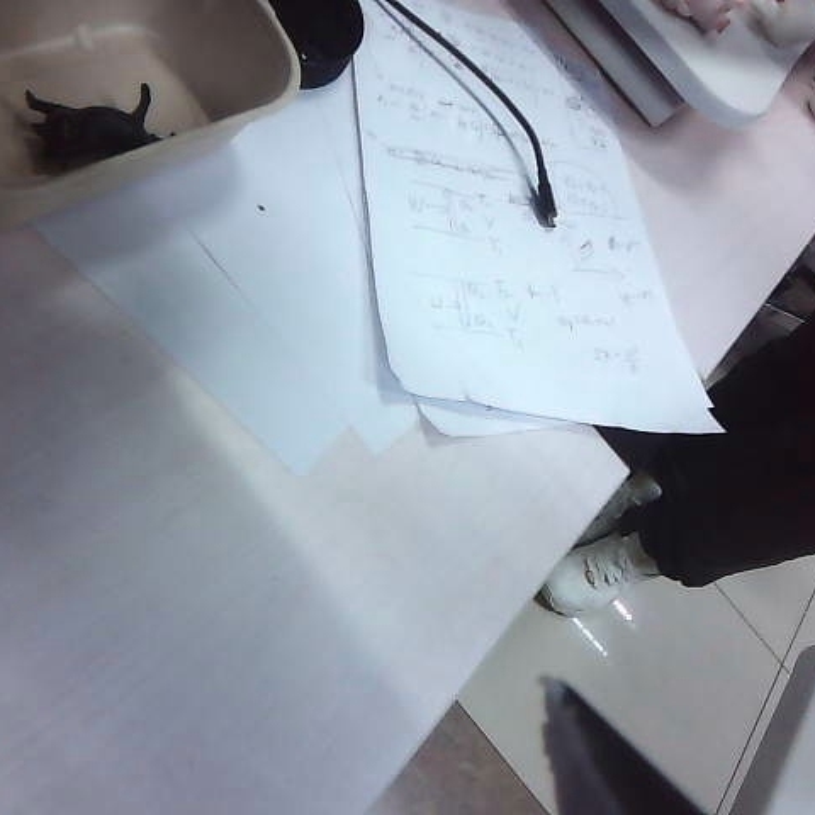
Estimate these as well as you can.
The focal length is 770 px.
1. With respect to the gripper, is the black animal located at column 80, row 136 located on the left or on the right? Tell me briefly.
Easy: left.
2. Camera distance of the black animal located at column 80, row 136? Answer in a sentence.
That's 32.4 centimeters.
